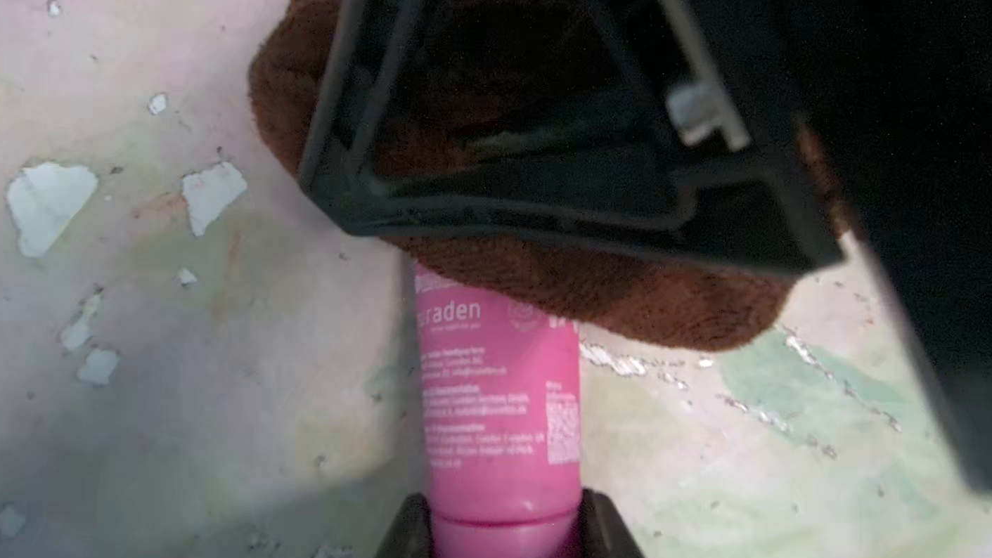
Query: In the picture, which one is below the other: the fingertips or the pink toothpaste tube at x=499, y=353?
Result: the fingertips
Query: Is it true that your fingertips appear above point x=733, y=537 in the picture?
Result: yes
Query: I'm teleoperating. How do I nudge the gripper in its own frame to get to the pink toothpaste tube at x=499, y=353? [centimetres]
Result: 0.1 centimeters left, 3.0 centimeters up and 0.5 centimeters forward
